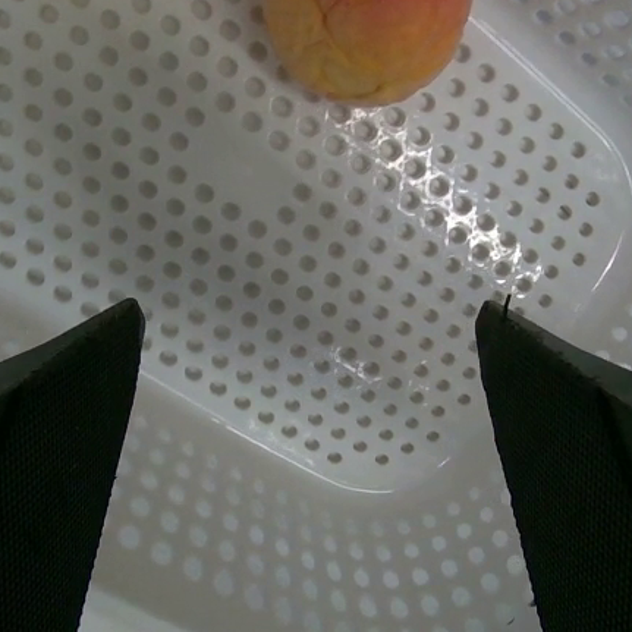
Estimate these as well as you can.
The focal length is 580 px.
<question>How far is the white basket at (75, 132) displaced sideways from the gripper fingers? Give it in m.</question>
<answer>0.083 meters left</answer>
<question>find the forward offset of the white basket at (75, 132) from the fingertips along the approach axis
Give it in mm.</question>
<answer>approx. 90 millimeters</answer>
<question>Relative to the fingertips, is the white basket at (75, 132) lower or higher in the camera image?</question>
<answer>higher</answer>
